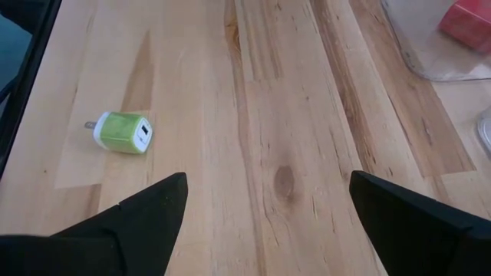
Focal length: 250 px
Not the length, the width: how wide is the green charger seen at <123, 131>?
1.3 in.

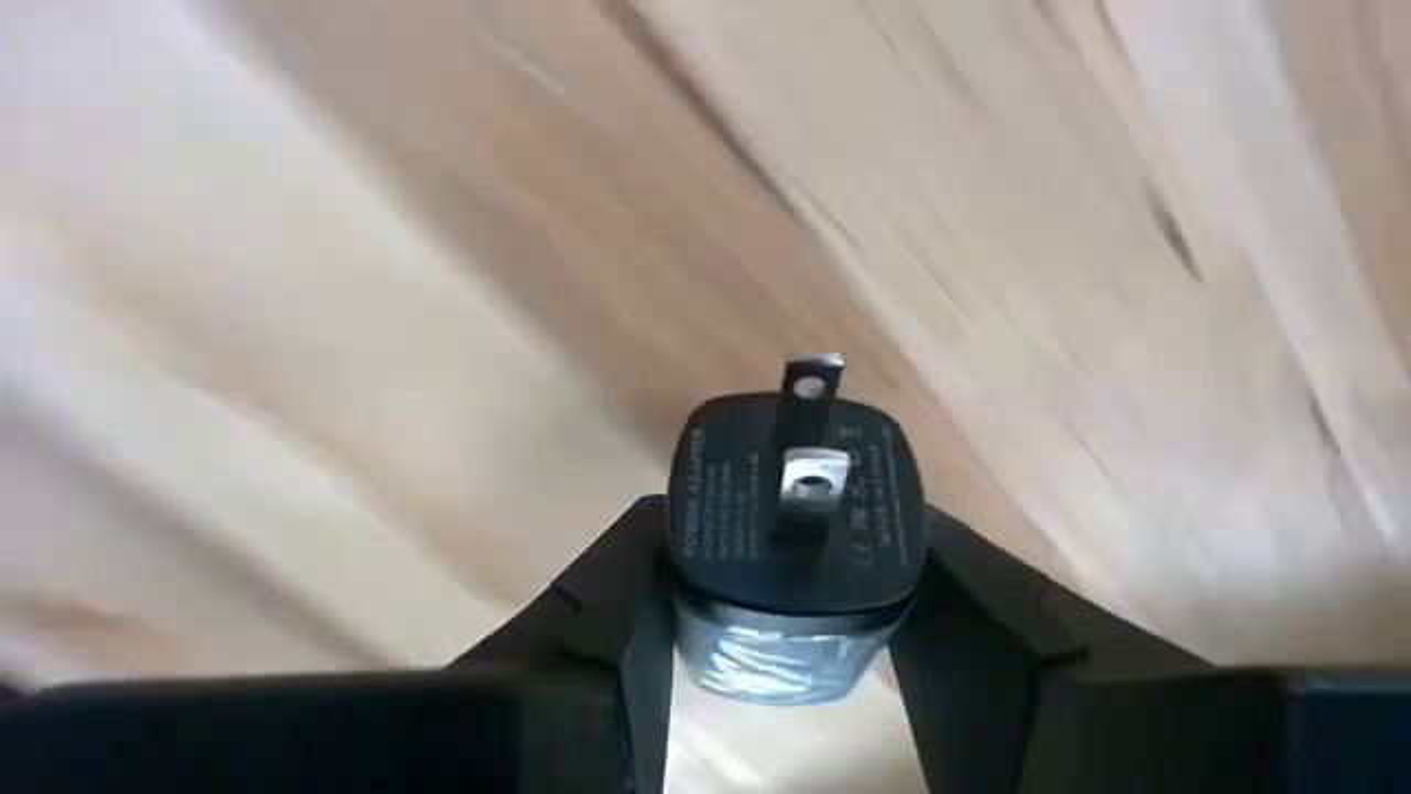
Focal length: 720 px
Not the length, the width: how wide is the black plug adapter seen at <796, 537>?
1.1 in.

